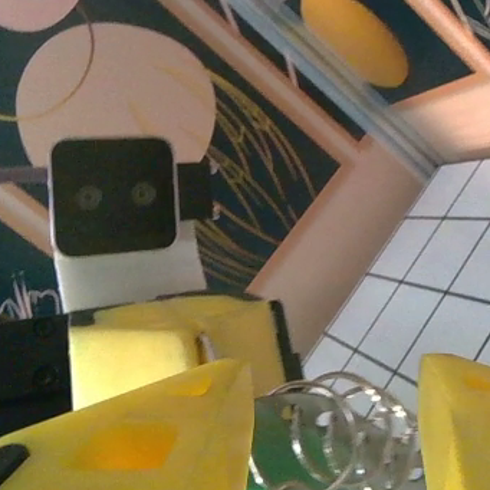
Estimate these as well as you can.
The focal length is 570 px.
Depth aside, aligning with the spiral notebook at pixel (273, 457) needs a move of 0.013 meters to the left and 0.037 meters down.
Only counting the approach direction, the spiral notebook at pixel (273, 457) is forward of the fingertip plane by 0.015 meters.
